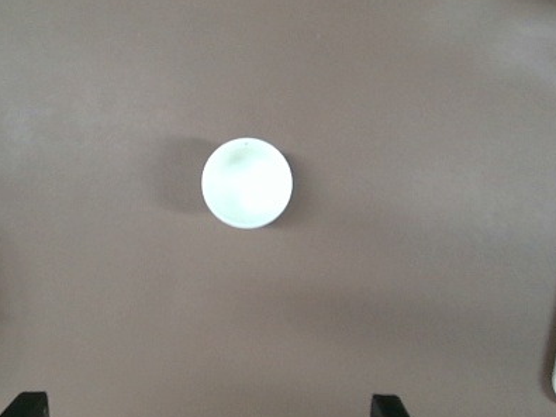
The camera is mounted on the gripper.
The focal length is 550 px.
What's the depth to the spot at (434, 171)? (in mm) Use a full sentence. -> The z-distance from the camera to the spot at (434, 171) is 574 millimeters.
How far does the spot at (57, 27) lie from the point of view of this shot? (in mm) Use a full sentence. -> The spot at (57, 27) is at a depth of 523 millimeters.
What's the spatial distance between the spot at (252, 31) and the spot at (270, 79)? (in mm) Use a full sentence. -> A straight line from the spot at (252, 31) to the spot at (270, 79) would be 50 millimeters long.
